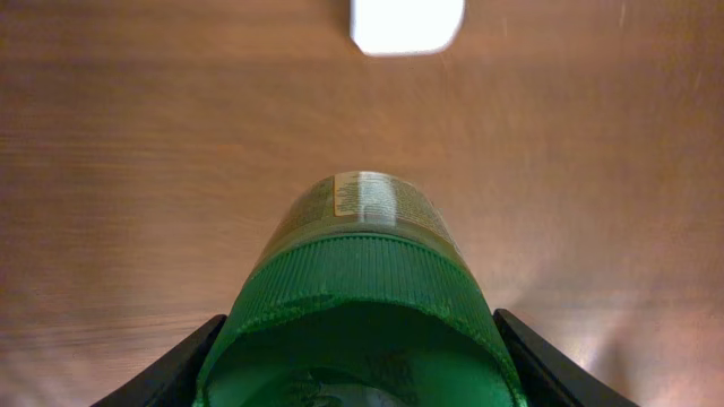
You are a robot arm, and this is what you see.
### What is the depth value of pixel (x=118, y=46)? A rough figure will do. Don't use digits.
Thirty-four centimetres.

### What is the depth value of pixel (x=382, y=233)? A rough figure will do. Don't use digits.
Eight centimetres.

### What is the depth value of pixel (x=281, y=346)? A rough figure will do. Don't use digits.
Seven centimetres.

### What is the depth value of pixel (x=397, y=104)? A rough figure will do. Don't use digits.
Thirty-seven centimetres.

### What is the depth value of pixel (x=468, y=355)? A rough figure will do. Don't use digits.
Seven centimetres.

### What is the depth value of pixel (x=665, y=44)? A rough figure will do. Don't use digits.
Thirty-nine centimetres.

